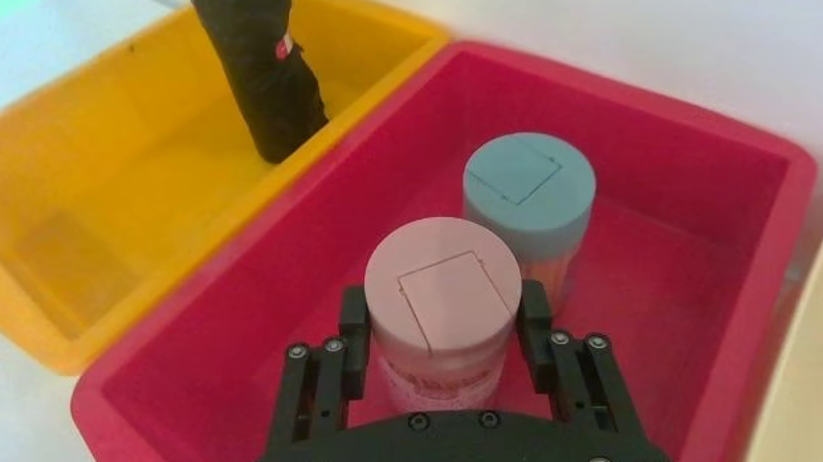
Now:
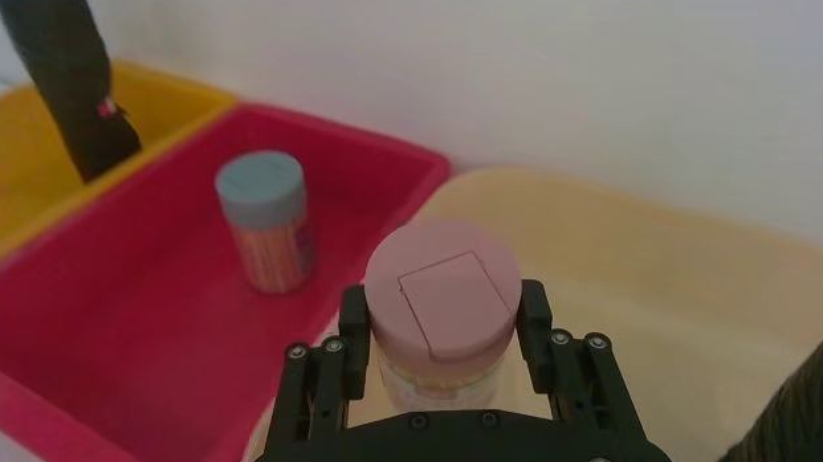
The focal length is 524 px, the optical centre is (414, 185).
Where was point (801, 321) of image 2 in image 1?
out of view
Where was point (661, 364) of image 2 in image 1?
out of view
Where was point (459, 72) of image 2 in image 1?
out of view
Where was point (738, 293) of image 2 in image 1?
out of view
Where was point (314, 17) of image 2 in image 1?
out of view
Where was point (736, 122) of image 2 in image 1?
out of view
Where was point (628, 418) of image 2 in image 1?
on the gripper
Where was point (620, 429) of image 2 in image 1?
on the gripper
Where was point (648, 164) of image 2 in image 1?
out of view
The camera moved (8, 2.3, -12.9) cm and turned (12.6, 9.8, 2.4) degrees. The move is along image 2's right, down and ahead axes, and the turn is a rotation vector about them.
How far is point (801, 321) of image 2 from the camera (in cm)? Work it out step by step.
Match in image 1: out of view, so can't triangulate
Depth by eye ≈ 26.9 cm
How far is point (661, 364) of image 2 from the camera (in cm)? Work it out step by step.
Match in image 1: out of view, so can't triangulate
Depth by eye ≈ 28.6 cm
